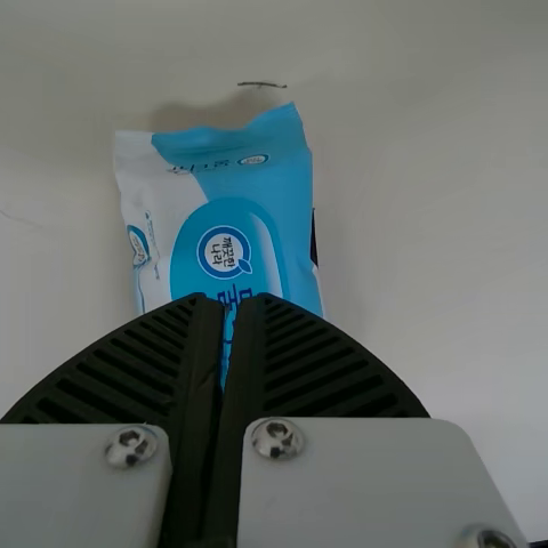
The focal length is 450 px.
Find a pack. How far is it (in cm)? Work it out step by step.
Position in the image: (227, 217)
Edges: (132, 253), (314, 225)
Apparent size = sqrt((314 - 132)^2 + (253 - 225)^2) = 184 px
True size ≈ 7.4 cm
Distance from the camera = focal length * true size / apparent size = 450 * 7.4 / 184 = 18.1 cm
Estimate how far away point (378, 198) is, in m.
0.221
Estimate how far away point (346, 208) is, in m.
0.221
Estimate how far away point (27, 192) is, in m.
0.208
